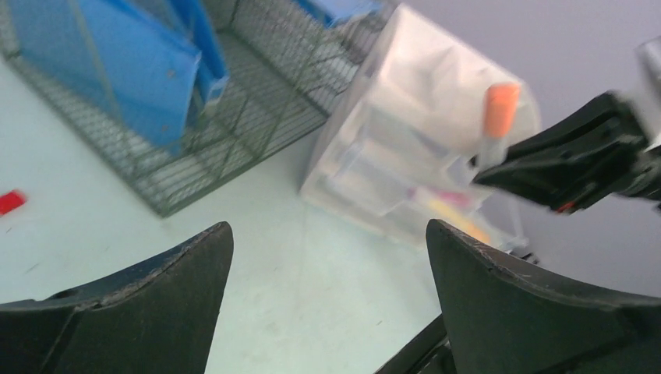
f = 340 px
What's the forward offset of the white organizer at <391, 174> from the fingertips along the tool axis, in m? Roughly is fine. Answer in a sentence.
Ignoring sideways offset, the white organizer at <391, 174> is ahead of the fingertips along the tool axis by 0.19 m.
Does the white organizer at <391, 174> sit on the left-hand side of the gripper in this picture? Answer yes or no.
no
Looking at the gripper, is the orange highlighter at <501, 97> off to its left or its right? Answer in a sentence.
To bring the tool in line with the orange highlighter at <501, 97>, nudge it right.
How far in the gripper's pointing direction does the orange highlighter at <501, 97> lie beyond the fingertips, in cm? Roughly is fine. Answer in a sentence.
The axial distance from the jaws to the orange highlighter at <501, 97> is 14 cm.
